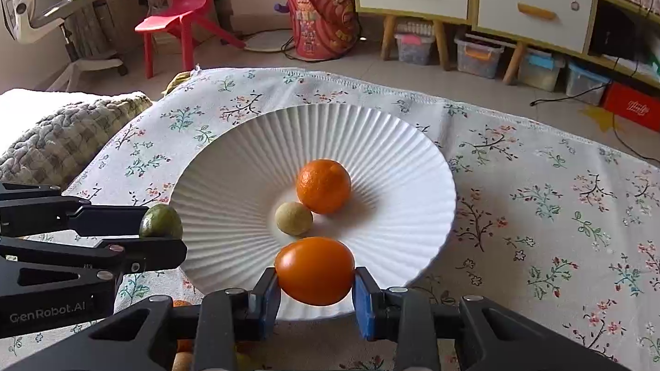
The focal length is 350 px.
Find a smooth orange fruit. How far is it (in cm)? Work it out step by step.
Location: (314, 268)
Edges: (314, 237), (314, 305)
Apparent size = 305 − 237 = 68 px
Actual size ≈ 2.8 cm
Depth = focal length × actual size ÷ apparent size = 350 × 2.8 ÷ 68 = 14.4 cm
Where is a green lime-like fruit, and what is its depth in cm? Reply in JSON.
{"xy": [161, 220], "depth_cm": 18.4}
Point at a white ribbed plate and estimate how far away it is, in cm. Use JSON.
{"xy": [394, 222], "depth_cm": 23.6}
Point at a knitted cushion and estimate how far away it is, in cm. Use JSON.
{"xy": [51, 153], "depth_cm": 35.5}
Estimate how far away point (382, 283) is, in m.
0.189
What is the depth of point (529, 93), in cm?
95.7
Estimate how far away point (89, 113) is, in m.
0.404
